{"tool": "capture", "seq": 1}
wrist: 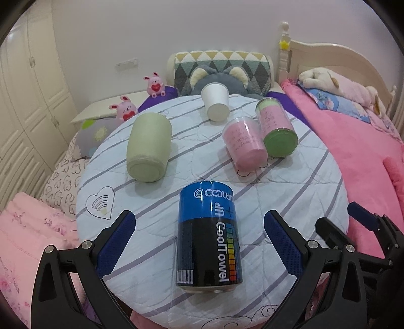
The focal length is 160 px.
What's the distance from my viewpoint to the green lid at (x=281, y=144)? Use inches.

9.2

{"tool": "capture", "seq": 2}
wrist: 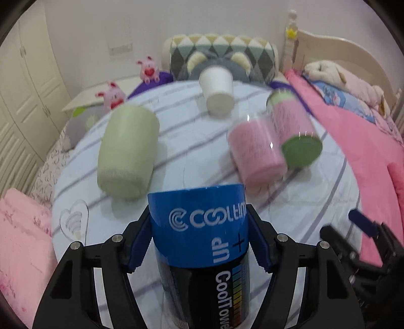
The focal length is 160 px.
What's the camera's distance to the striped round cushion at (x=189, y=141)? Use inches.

9.2

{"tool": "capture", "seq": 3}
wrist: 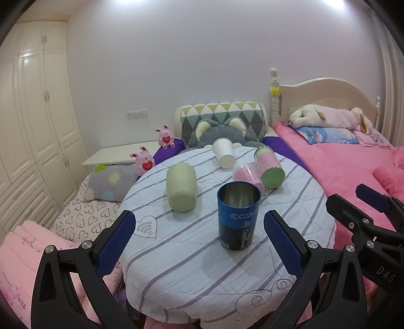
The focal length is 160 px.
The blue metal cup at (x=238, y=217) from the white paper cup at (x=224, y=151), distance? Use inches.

11.6

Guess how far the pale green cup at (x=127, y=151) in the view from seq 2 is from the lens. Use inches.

5.9

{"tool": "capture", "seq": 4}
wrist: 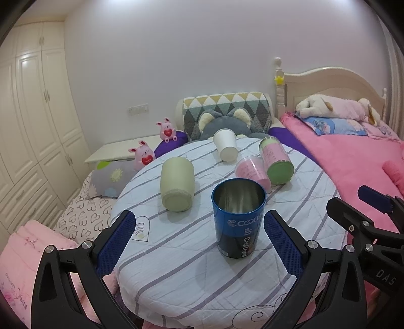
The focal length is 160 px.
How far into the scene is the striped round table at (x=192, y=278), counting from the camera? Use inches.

7.2

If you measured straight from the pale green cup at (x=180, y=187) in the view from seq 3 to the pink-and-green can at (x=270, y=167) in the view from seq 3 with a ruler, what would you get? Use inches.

8.4

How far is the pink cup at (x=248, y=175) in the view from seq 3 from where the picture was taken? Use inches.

13.4

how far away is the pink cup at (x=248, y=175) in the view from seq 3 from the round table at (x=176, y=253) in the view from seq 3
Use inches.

8.8

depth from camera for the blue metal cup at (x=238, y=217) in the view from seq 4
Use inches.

6.0

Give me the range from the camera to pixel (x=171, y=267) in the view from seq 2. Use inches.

2.9

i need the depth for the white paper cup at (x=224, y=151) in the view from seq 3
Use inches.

18.5

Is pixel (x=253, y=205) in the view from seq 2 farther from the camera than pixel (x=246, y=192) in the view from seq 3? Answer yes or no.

No.

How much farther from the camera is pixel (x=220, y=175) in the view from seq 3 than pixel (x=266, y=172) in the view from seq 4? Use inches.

6.0

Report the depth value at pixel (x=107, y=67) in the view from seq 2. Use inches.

40.4

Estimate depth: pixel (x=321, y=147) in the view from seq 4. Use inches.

26.2

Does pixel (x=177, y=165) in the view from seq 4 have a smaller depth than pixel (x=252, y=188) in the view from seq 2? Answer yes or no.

No.

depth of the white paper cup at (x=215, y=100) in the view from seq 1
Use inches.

12.6

